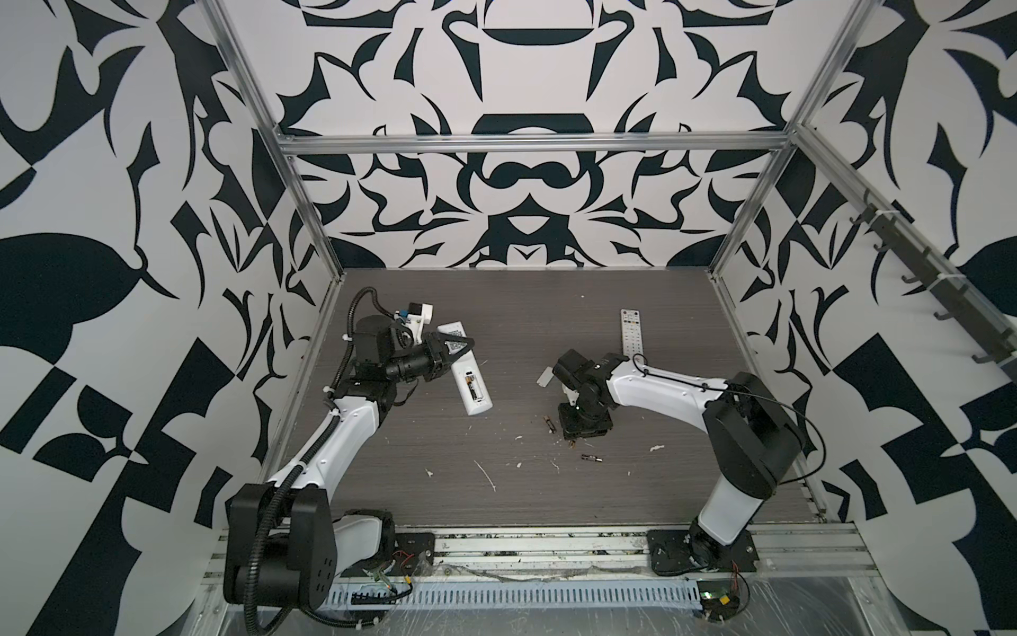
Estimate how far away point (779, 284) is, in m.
0.996
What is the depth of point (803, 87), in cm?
88.2
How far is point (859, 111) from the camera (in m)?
0.779
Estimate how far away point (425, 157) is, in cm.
99.9
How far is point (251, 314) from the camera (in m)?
0.881
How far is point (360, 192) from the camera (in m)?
1.075
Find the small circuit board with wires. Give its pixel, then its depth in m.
(720, 600), 0.710 m
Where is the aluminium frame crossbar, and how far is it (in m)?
(286, 143), 0.939 m
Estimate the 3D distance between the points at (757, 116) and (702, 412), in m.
0.783
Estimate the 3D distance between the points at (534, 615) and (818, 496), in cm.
65.3
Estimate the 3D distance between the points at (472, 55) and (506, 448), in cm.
83.3
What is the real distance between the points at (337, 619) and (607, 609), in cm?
46.7
